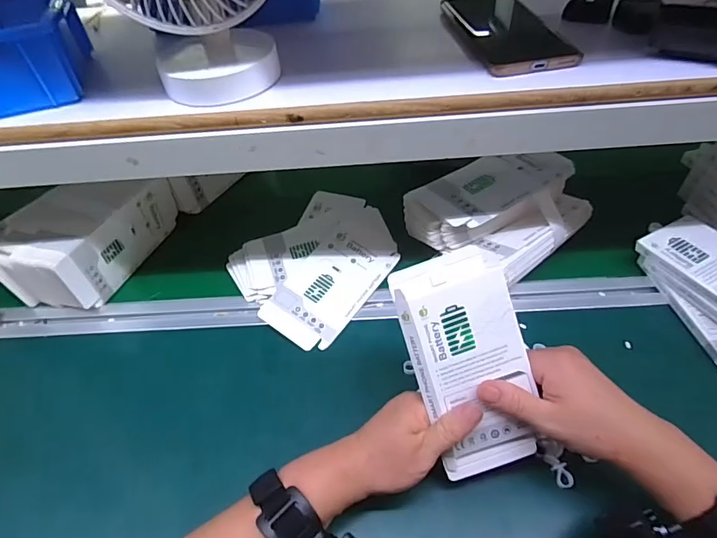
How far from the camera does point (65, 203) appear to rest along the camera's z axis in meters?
0.52

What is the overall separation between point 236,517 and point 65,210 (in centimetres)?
40.0

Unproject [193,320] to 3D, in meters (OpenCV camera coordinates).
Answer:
(-0.191, 0.059, 0.516)

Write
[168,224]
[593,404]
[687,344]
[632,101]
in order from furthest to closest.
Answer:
[168,224], [687,344], [632,101], [593,404]

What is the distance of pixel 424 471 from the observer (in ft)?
1.09

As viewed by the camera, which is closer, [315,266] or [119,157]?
[119,157]

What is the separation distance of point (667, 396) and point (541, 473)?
204 millimetres

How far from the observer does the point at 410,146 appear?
1.222 feet

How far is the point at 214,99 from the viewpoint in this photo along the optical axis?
0.37 meters

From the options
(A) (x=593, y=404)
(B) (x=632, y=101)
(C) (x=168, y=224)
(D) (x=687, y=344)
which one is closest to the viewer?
(A) (x=593, y=404)

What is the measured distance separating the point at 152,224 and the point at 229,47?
26.3cm

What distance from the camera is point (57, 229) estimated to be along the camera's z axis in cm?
49.1

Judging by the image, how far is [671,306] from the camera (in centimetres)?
47.5

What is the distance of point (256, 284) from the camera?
518 mm

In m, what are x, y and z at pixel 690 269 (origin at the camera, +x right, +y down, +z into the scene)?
(0.340, 0.000, 0.456)

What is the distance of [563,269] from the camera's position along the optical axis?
1.954ft

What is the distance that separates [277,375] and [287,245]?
166 mm

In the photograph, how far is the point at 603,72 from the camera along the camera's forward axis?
0.40 metres

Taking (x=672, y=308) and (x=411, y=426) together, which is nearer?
(x=411, y=426)

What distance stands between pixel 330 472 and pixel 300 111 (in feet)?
0.91

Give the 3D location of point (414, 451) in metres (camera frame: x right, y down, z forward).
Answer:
(0.041, 0.134, 0.327)

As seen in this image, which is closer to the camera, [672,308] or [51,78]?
[51,78]

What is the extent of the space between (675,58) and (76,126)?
48.9cm
